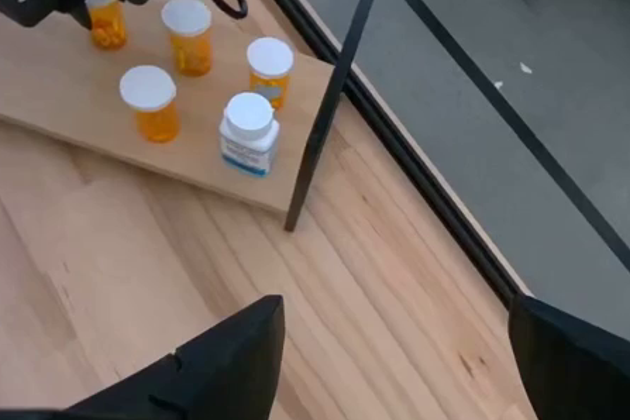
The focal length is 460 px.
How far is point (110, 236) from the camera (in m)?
0.457
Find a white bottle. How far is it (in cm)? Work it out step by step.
Position in the image: (251, 127)
Opposite edges: (219, 129), (277, 137)
Span in the image = sqrt((277 - 219)^2 + (137 - 129)^2) = 59 px
Physical span ≈ 5.1 cm
Distance from the camera = focal length * physical span / span in the image = 460 * 5.1 / 59 = 39.8 cm
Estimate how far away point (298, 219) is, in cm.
47.5
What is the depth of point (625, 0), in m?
2.195
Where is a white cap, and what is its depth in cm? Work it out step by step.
Position in the image: (147, 88)
Opposite edges: (120, 88), (175, 88)
Span in the image = 175 - 120 = 55 px
Physical span ≈ 4.6 cm
Distance from the camera = focal length * physical span / span in the image = 460 * 4.6 / 55 = 38.5 cm
